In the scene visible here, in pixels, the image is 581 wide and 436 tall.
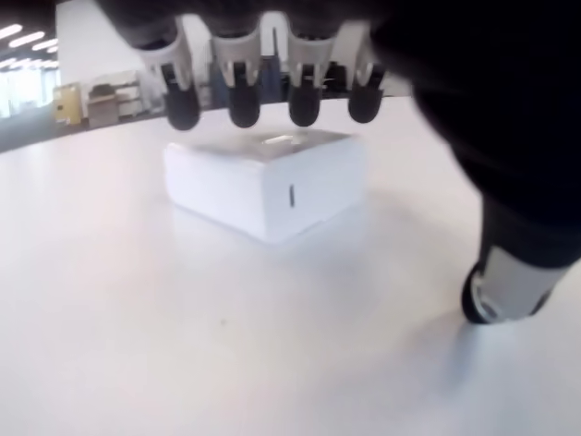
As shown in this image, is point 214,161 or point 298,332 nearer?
point 298,332

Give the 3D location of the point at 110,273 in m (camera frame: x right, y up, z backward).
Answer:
(-0.058, -0.018, -0.113)

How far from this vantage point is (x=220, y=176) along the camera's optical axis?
0.135 metres

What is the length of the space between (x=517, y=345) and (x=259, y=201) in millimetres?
88

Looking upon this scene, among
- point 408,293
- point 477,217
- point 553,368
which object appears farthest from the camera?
point 477,217

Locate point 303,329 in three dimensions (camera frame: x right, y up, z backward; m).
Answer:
(0.003, -0.026, -0.088)

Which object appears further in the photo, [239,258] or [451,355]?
[239,258]

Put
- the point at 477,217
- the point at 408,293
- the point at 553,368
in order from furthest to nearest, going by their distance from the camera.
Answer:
the point at 477,217 → the point at 408,293 → the point at 553,368

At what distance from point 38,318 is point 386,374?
0.307 ft

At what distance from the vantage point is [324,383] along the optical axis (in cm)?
7.1

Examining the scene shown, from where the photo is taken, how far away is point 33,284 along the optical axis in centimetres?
10.5

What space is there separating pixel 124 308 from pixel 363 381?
0.065m

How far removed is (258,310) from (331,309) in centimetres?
1.8

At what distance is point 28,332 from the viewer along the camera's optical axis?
8.2 cm

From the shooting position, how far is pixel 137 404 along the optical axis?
65mm

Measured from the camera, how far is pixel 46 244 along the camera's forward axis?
134 millimetres

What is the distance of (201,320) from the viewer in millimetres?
92

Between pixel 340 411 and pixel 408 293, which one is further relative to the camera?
pixel 408 293

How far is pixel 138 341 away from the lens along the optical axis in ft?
0.273

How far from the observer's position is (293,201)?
131 mm

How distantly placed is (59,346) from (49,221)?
105 millimetres

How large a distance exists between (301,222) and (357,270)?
1.27 inches

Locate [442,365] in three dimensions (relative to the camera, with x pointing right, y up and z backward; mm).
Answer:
(32, -31, -73)
